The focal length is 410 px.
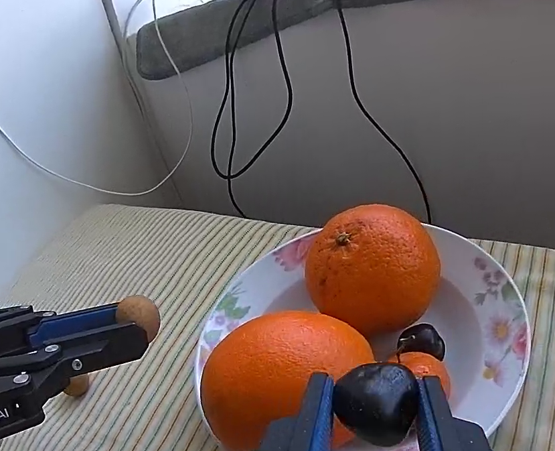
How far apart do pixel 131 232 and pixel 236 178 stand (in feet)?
0.60

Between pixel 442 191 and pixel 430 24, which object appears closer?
pixel 430 24

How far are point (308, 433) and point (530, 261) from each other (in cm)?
22.1

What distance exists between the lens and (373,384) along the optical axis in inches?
4.12

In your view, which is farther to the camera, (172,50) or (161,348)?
(172,50)

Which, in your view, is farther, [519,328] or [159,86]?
[159,86]

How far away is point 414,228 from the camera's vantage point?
20.4 centimetres

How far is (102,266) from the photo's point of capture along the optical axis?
398 mm

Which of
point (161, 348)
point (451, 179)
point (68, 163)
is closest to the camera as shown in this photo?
point (161, 348)

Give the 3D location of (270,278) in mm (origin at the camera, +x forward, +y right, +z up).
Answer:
(263, -5, -33)

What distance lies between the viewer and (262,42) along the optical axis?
42.1 cm

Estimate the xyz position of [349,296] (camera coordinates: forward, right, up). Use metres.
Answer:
(0.198, 0.035, -0.035)

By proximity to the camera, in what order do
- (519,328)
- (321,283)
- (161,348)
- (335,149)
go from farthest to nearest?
(335,149), (161,348), (321,283), (519,328)

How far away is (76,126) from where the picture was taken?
522 millimetres

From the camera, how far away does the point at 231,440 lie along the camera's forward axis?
5.75 inches

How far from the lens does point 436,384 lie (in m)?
0.10

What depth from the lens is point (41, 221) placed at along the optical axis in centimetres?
49.3

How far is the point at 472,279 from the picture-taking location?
0.21 m

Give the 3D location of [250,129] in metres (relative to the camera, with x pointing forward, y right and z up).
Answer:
(0.502, -0.037, 0.119)

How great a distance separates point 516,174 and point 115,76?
0.55 meters

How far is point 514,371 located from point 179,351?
21.3cm

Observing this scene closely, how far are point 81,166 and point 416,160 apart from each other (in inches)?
17.41

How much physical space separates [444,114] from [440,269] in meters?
0.22
